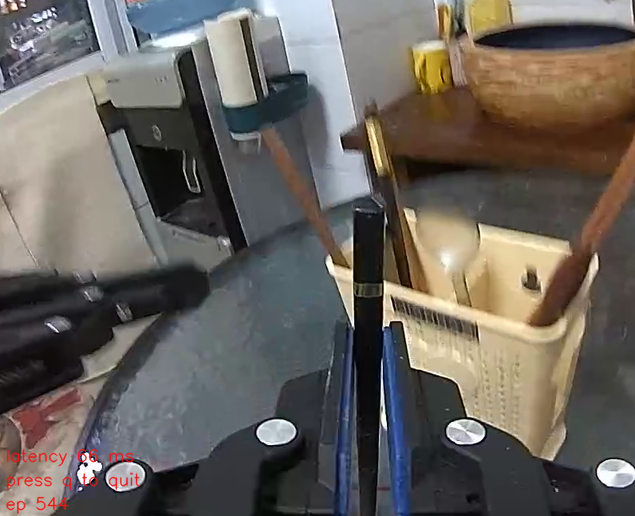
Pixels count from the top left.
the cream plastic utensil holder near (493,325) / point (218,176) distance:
84 centimeters.
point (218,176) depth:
98 centimeters.
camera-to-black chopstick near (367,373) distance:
12 centimeters.
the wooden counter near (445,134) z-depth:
85 centimeters.
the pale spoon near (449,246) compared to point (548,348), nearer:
Point (548,348).
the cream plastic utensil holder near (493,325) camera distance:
22 centimeters.
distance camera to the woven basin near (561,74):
65 centimeters.
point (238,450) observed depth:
8 centimeters.
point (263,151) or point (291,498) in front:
Point (291,498).
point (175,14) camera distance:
89 centimeters.
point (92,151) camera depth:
108 centimeters.
